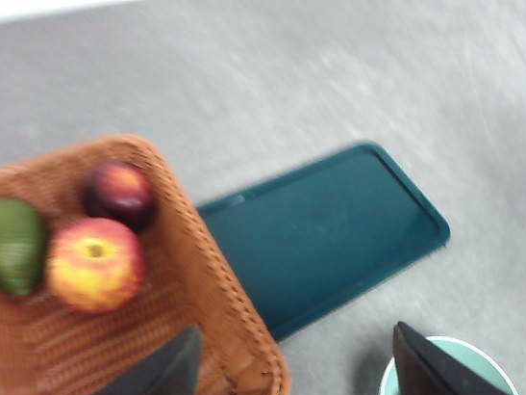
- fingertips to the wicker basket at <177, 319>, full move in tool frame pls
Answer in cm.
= 10.8 to the left, 13.7 down and 23.0 forward
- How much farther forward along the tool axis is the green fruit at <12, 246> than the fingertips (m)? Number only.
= 0.212
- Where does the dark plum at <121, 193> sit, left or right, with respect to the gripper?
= left
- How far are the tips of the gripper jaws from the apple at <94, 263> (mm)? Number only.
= 258
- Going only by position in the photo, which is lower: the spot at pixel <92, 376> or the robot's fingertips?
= The spot at pixel <92, 376>
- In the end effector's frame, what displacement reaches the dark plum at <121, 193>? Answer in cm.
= 15.2 to the left, 2.9 down and 25.6 forward
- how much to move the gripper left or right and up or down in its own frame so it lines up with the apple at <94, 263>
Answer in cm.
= 15.4 to the left and 6.7 down
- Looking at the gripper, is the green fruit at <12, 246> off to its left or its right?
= left
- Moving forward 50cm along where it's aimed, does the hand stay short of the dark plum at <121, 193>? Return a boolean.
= False
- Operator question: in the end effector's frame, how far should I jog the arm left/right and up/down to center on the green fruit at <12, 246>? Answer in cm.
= 22.4 to the left and 6.0 down
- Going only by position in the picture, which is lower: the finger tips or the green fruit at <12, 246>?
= The finger tips
